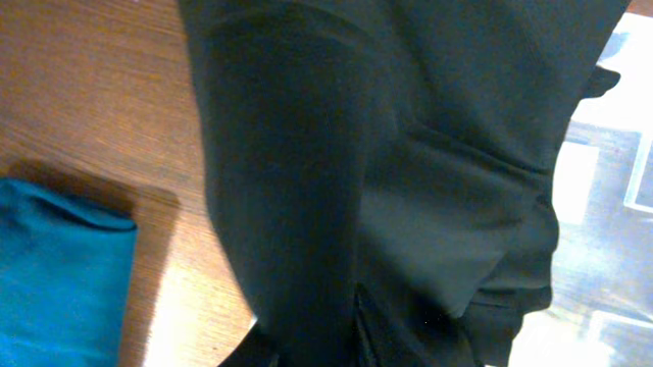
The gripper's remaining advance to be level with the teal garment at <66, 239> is 160 millimetres.
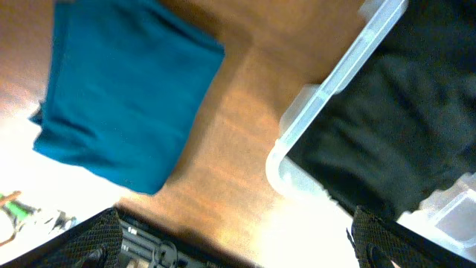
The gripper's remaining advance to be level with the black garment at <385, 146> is 141 millimetres.
